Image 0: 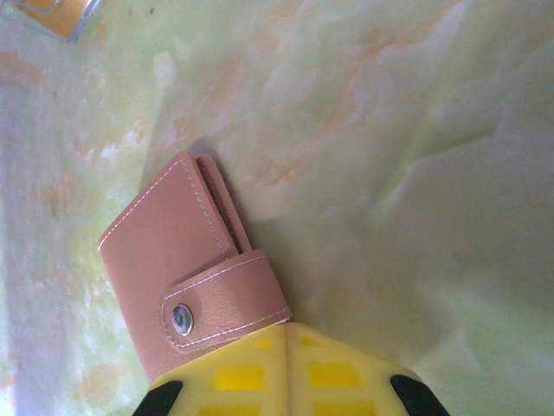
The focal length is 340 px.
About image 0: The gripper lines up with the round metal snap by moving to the left.
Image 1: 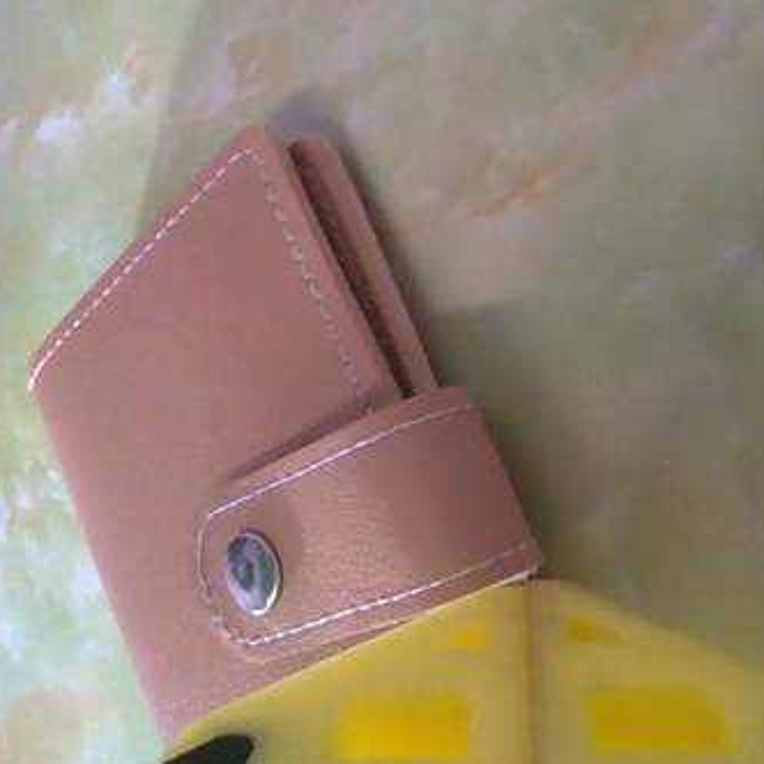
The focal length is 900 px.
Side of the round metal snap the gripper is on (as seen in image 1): right
